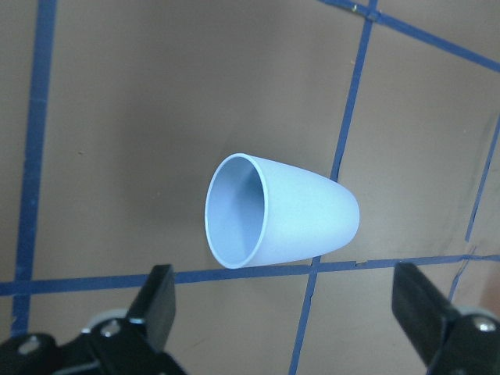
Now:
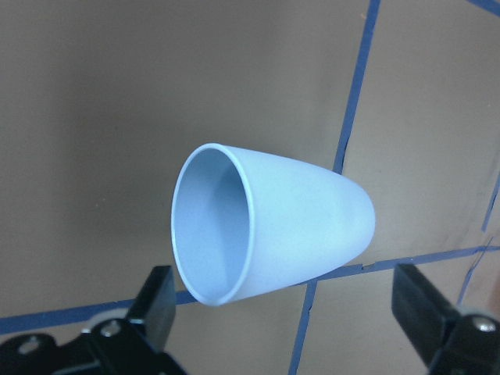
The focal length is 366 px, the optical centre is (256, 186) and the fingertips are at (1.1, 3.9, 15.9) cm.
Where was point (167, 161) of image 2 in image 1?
[204, 167]
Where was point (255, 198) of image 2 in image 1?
[269, 193]
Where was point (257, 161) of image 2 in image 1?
[272, 167]
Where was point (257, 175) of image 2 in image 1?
[272, 177]
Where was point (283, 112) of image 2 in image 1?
[291, 132]
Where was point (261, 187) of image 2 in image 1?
[274, 186]
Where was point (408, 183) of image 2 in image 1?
[394, 194]
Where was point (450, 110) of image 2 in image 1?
[430, 135]
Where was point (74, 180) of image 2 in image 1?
[136, 179]
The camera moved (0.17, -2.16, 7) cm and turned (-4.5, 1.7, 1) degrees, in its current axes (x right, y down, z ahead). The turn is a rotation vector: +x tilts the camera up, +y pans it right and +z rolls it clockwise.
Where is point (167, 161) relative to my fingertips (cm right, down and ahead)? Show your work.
In image 1: (204, 167)
Lens distortion: small
With the camera's turn undone = (204, 167) rotated by (4.5, -1.7, -1) degrees = (192, 139)
Disparity in x = 192 − 167 = 25 px
Pixels from centre = 192 − 256 = -64 px
Depth = (focal length × move right − pixels from centre × move ahead) ÷ disparity = (366 × 0.17 − (-64) × 7) ÷ 25 = (62.22 − (-448)) ÷ 25 = 510.22 ÷ 25 = 20.4 cm
Right of the camera = (x − centre x) × depth ÷ focal length = (167 − 256) × 20.4 ÷ 366 = -5.0 cm
Down from the camera = (y − centre y) × depth ÷ focal length = (161 − 186) × 20.4 ÷ 366 = -1.4 cm
Offset = (right, down, depth) − fingertips = (-5.0, -1.4, 20.4) − (1.1, 3.9, 15.9) = (-6.1, -5.3, 4.5) cm
Between the fingers? no
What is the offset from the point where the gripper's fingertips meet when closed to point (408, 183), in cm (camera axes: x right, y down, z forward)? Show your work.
In image 1: (394, 194)
Lens distortion: small
With the camera's turn undone = (394, 194) rotated by (4.5, -1.7, -1) degrees = (382, 163)
Disparity in x = 382 − 408 = -26 px
Pixels from centre = 382 − 256 = 126 px
Depth = (focal length × move right − pixels from centre × move ahead) ÷ disparity = (366 × 0.17 − 126 × 7) ÷ (-26) = (62.22 − 882) ÷ (-26) = -819.78 ÷ (-26) = 31.5 cm
Right of the camera = (x − centre x) × depth ÷ focal length = (408 − 256) × 31.5 ÷ 366 = 13.1 cm
Down from the camera = (y − centre y) × depth ÷ focal length = (183 − 186) × 31.5 ÷ 366 = -0.3 cm
Offset = (right, down, depth) − fingertips = (13.1, -0.3, 31.5) − (1.1, 3.9, 15.9) = (12.0, -4.2, 15.6) cm
Between the fingers? no
